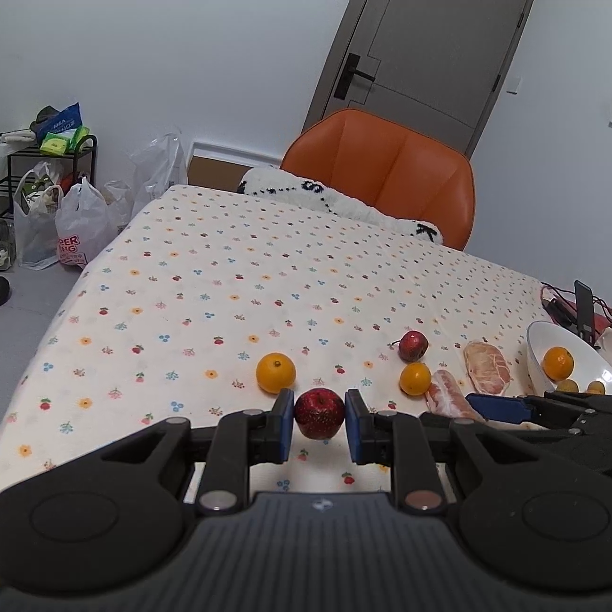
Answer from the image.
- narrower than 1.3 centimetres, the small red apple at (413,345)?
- no
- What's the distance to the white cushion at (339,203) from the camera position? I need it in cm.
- approx. 76.5 centimetres
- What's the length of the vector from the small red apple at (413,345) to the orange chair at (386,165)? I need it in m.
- approx. 0.687 metres
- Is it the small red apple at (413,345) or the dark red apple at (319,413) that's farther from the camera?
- the small red apple
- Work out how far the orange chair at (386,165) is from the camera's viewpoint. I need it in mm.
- approx. 828 millimetres
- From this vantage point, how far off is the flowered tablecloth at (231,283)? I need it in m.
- approx. 0.299 metres
